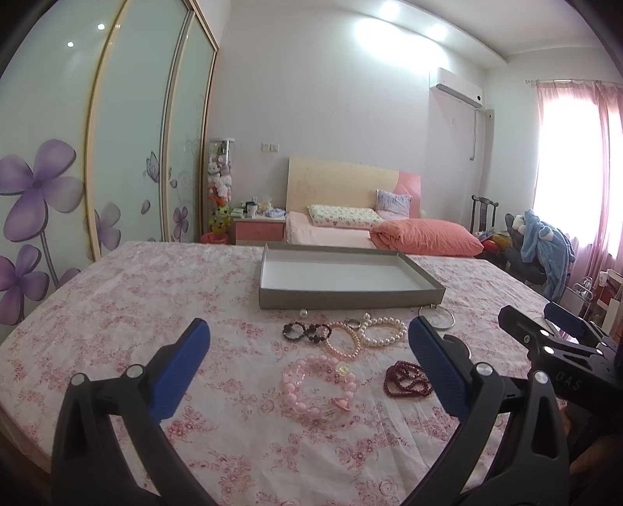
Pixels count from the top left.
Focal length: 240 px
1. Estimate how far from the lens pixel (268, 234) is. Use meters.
~2.110 m
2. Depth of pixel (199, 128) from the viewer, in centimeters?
~187.8 cm
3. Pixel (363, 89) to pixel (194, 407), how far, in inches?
~108.6 in
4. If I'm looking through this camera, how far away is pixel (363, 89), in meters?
~2.064 m
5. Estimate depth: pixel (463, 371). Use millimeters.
~64 mm
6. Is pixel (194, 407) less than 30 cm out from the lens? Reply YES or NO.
YES
